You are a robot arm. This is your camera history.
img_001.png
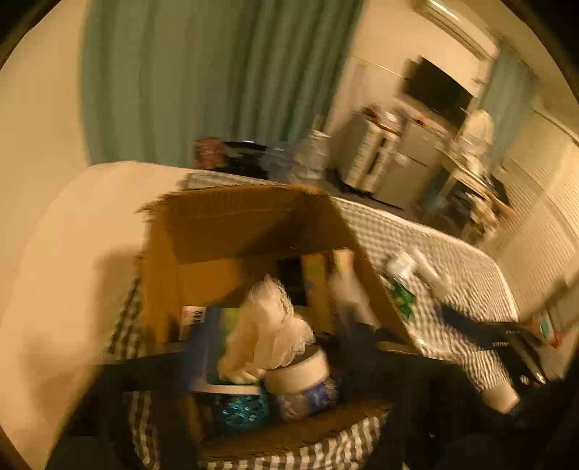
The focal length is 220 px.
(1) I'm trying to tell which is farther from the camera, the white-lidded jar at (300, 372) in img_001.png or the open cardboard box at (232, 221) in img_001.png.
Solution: open cardboard box
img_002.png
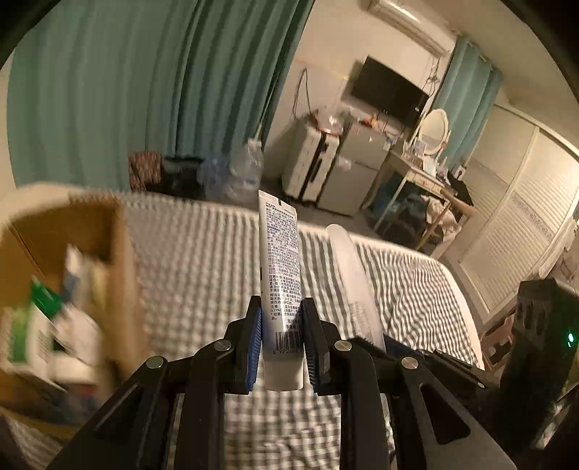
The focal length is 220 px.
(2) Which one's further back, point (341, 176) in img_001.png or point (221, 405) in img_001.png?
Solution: point (341, 176) in img_001.png
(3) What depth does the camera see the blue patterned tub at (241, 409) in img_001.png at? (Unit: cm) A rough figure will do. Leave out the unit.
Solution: 20
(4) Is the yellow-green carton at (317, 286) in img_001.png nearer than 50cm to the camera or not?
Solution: Yes.
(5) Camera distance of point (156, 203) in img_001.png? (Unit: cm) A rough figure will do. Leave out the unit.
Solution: 22
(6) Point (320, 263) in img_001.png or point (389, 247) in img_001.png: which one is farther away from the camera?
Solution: point (389, 247) in img_001.png
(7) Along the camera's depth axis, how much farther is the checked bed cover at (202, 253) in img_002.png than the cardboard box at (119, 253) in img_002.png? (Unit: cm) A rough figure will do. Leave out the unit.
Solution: 20
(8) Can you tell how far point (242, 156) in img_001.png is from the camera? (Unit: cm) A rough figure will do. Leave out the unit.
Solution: 163
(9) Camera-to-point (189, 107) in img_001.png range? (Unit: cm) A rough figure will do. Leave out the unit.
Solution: 91
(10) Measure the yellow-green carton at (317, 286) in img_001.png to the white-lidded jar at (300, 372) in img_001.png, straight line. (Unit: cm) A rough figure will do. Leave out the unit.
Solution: 11
